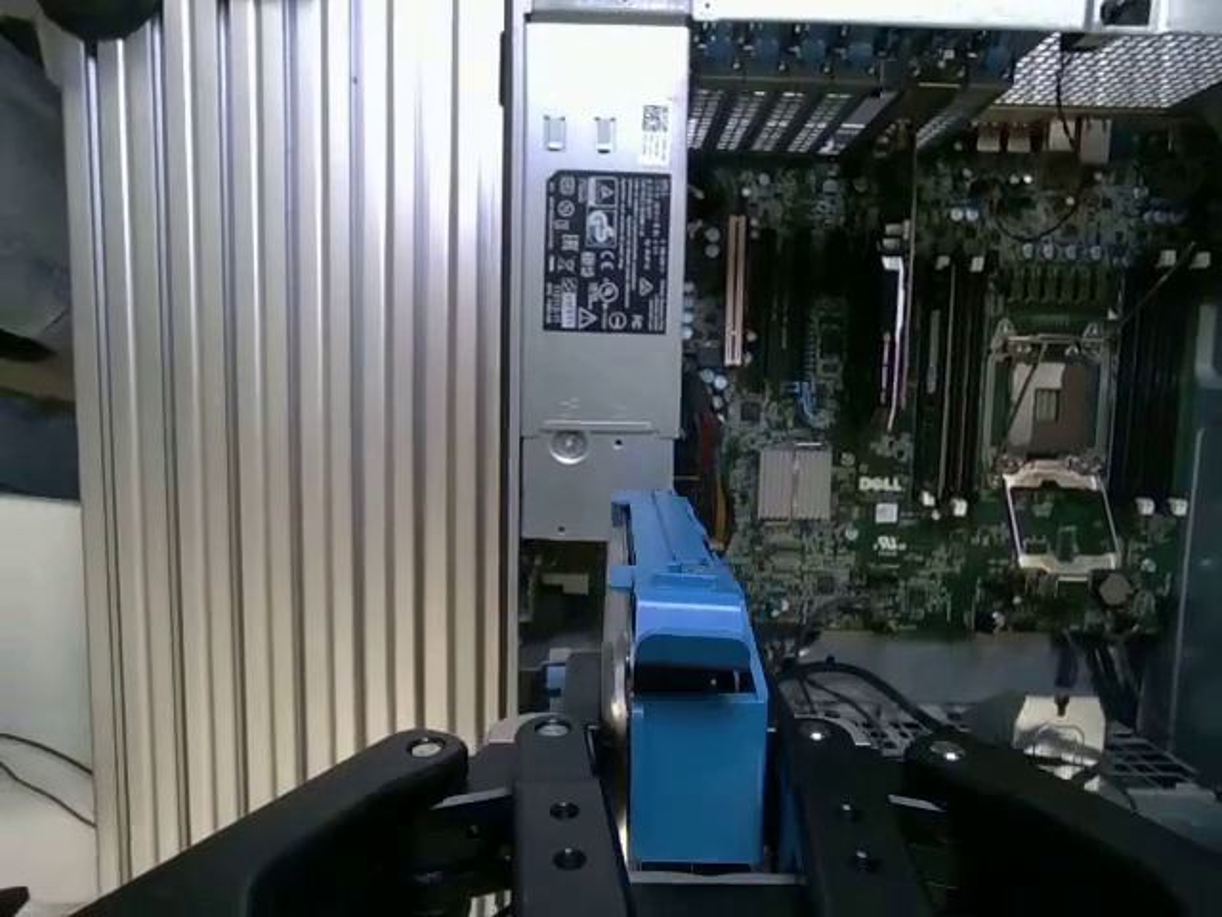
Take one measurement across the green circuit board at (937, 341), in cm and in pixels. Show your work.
Actual size ≈ 29.0 cm
Endpoints: (925, 631), (946, 156)
Apparent size = √((946 − 925)² + (631 − 156)²) = 475 px
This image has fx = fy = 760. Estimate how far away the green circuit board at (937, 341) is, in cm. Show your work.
Depth = focal length × actual size ÷ apparent size = 760 × 29.0 ÷ 475 = 46.4 cm
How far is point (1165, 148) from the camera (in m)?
0.444
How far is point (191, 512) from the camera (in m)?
0.483
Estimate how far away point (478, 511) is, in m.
0.487
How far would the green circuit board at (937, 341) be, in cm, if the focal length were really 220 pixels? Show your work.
Depth = focal length × actual size ÷ apparent size = 220 × 29.0 ÷ 475 = 13.4 cm
